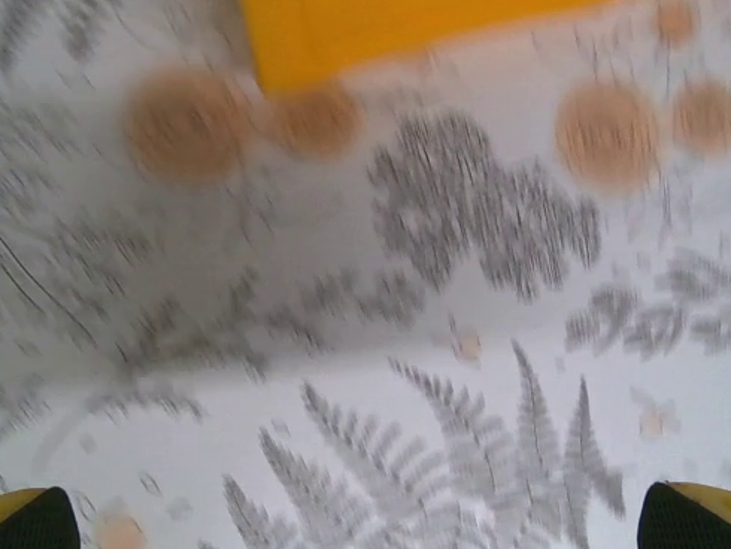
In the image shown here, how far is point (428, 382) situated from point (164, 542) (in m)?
0.096

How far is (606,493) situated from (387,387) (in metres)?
0.086

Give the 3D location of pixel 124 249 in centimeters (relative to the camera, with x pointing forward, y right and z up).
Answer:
(17.8, -7.5, 0.8)

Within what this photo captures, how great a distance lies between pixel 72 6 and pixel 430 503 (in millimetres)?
196

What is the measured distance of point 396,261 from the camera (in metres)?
0.194

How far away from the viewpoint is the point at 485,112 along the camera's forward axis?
206 mm

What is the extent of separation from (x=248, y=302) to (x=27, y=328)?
0.218 ft

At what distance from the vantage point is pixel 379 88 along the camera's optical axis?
0.200 metres

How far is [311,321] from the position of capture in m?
0.187

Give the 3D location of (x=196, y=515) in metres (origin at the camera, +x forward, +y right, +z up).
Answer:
(0.174, -0.052, -0.074)

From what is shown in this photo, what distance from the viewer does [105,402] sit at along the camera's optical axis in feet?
0.565

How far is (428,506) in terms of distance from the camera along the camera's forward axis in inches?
7.39

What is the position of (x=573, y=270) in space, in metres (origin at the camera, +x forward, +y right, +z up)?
(0.206, 0.073, 0.001)

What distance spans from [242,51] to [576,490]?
0.186 meters

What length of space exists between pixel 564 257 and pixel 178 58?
146 mm

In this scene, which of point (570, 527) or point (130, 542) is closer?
point (130, 542)

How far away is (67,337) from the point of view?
0.172m

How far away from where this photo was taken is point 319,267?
0.189 metres

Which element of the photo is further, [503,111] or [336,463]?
[503,111]

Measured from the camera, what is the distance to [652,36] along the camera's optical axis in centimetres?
22.2

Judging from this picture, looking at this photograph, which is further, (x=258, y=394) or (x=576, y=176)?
(x=576, y=176)
